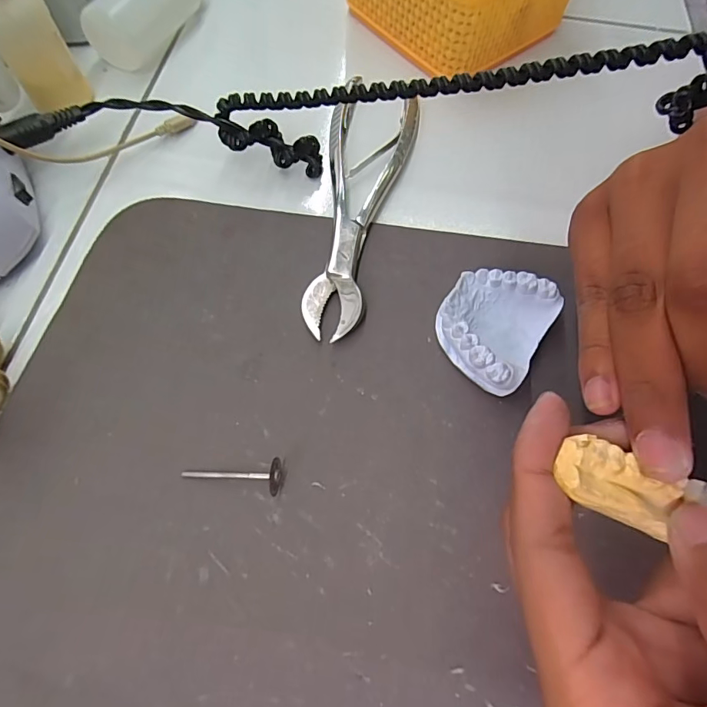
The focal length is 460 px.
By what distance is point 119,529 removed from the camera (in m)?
0.201

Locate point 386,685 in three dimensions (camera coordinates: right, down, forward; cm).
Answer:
(1.2, 12.1, 18.2)

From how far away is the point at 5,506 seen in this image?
0.198 metres

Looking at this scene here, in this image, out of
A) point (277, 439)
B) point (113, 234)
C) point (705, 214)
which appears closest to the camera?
point (705, 214)

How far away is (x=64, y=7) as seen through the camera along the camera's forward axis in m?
0.288

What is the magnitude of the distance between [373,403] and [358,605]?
0.273ft

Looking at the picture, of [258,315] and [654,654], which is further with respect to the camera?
[258,315]

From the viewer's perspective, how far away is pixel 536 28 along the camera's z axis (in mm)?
312

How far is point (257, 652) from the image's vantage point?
7.30 inches

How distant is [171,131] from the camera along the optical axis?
0.923ft

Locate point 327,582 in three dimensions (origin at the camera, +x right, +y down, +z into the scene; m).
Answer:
(-0.010, 0.092, 0.197)

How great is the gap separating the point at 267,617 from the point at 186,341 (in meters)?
0.128

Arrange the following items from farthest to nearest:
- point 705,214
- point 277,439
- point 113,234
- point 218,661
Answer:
point 113,234 > point 277,439 > point 218,661 > point 705,214

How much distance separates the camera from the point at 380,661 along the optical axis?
0.184 m

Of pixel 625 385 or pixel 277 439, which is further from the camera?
pixel 277 439

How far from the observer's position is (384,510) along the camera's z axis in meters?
0.210

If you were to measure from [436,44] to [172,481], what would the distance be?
31.0cm

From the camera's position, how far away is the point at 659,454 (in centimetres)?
12.9

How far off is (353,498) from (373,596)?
1.50 inches

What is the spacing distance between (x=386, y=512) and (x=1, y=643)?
0.153m

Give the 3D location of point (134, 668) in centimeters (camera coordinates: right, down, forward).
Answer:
(-8.1, 11.5, 18.4)

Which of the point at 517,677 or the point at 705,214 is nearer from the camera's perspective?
the point at 705,214

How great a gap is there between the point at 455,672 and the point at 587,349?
5.14 inches
